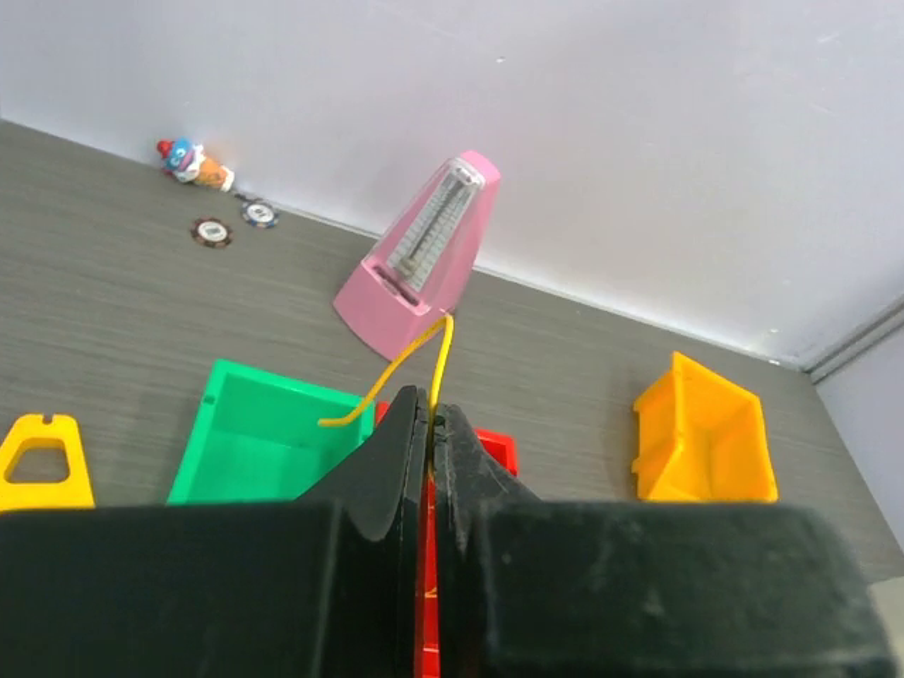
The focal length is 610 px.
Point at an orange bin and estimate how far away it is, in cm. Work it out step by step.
Position in the image: (704, 462)
Edges: (640, 427), (764, 427)
Apparent size = 764 − 640 = 124 px
Physical size ≈ 13.2 cm
Distance = focal length × physical size ÷ apparent size = 610 × 13.2 ÷ 124 = 64.9 cm
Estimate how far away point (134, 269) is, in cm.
54.2
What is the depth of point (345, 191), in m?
0.69
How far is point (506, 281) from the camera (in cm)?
76.5
